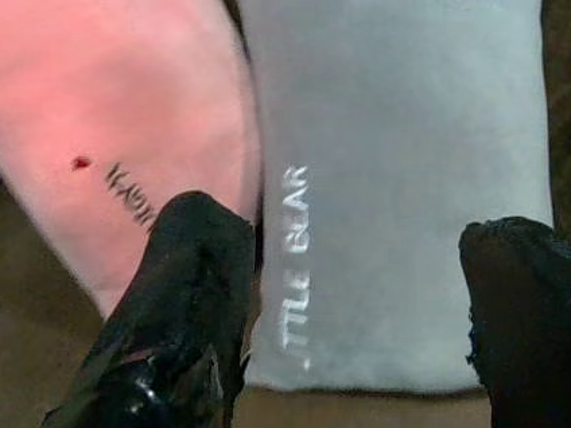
Would you say the point at x=98, y=18 is behind the point at x=212, y=96, depth-wise, from the camera's view? Format: JSON
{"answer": false}
What's the distance between the point at x=494, y=61 and the point at x=212, y=96 in centimeters? Format: JSON
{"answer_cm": 20.2}
what is distance of the point at x=494, y=61 to the camera
Report lengths in centimeters. Format: JSON
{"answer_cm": 35.7}
distance from camera to the point at x=116, y=80 in centimeters? Format: JSON
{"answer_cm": 35.4}
How much distance separates the camera from the point at x=350, y=373 in centimeters? Format: JSON
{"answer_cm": 38.8}
Looking at this photo, what's the depth of the point at x=31, y=194 in centimeters? Format: JSON
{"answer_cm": 36.9}
Give me the range from the camera to the point at x=302, y=350. Report lengths in centimeters. Format: JSON
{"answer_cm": 39.4}
